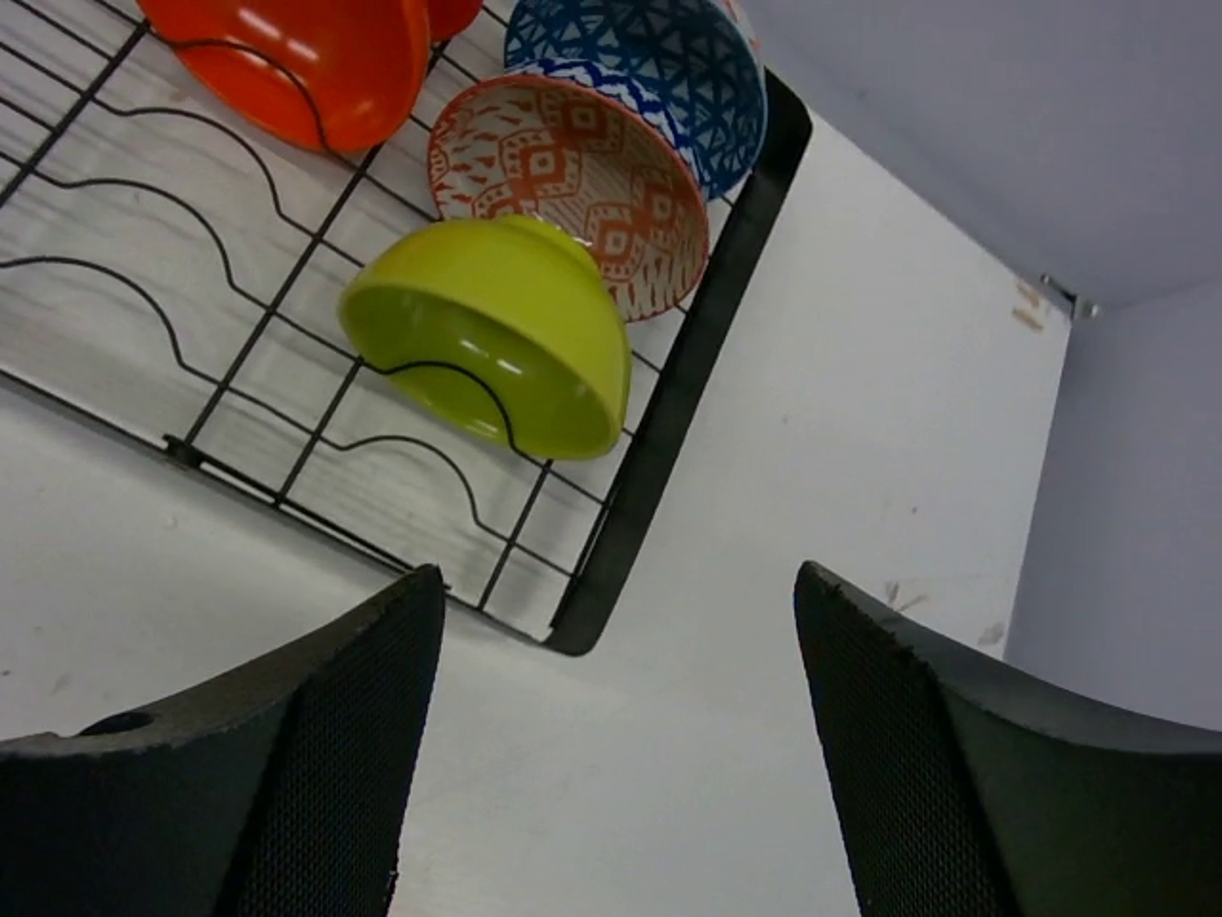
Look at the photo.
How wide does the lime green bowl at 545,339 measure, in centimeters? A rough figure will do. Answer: 9
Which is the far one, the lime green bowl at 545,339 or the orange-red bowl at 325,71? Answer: orange-red bowl
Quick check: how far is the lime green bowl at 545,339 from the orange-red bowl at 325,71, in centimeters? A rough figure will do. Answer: 15
